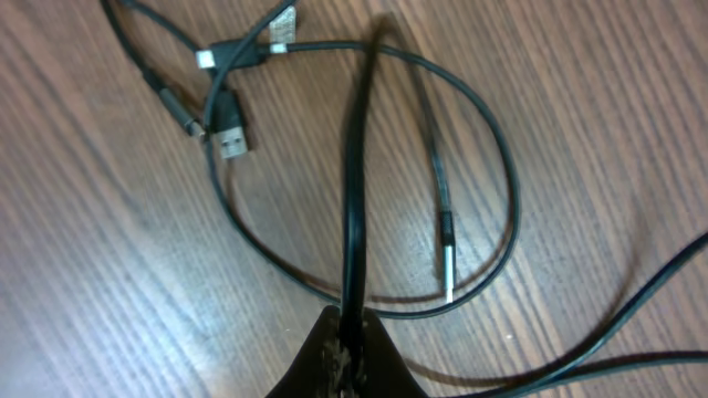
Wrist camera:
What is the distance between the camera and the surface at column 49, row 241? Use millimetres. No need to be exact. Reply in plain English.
It's 178 mm away.
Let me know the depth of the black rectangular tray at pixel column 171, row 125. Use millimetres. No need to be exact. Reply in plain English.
I can't tell, because I don't see any black rectangular tray.
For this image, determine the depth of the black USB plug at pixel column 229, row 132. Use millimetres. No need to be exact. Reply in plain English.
Its depth is about 168 mm.
